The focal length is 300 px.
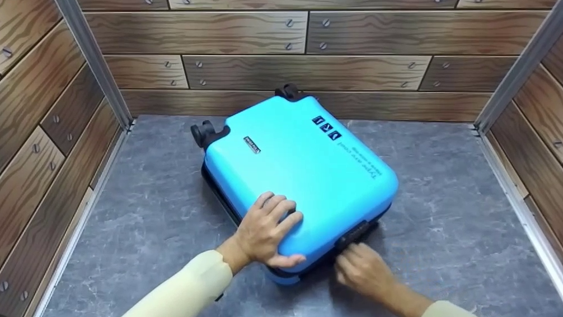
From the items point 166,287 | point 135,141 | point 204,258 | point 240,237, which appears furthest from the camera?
point 135,141

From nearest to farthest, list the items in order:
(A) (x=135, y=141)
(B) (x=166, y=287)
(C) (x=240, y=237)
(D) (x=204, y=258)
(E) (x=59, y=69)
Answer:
(B) (x=166, y=287) < (D) (x=204, y=258) < (C) (x=240, y=237) < (E) (x=59, y=69) < (A) (x=135, y=141)

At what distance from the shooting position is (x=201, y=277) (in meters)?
0.46

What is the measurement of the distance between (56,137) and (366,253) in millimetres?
761

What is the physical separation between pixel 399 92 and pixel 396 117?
99 millimetres

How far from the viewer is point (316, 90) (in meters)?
0.94

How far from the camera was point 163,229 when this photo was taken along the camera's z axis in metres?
0.76

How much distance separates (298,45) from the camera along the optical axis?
0.82 meters

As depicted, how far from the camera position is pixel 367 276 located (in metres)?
0.58

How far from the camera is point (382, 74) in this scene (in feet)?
2.98

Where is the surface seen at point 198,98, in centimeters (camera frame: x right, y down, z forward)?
(-27.1, -19.6, 96.8)

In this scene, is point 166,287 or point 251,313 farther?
point 251,313

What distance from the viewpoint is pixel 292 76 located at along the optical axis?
89.3 centimetres

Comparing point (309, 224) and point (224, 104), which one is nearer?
point (309, 224)

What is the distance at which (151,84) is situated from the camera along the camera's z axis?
917 mm

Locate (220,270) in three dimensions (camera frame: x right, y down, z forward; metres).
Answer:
(-0.097, 0.175, 0.480)

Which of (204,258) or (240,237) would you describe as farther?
(240,237)

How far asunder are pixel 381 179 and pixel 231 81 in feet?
1.75

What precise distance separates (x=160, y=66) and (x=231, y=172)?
46.6 cm

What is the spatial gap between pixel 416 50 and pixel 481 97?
1.028 feet

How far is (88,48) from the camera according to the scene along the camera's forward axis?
79.4cm

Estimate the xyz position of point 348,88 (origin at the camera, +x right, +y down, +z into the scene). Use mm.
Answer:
(204, -216, 941)

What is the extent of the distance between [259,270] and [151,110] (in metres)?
0.65
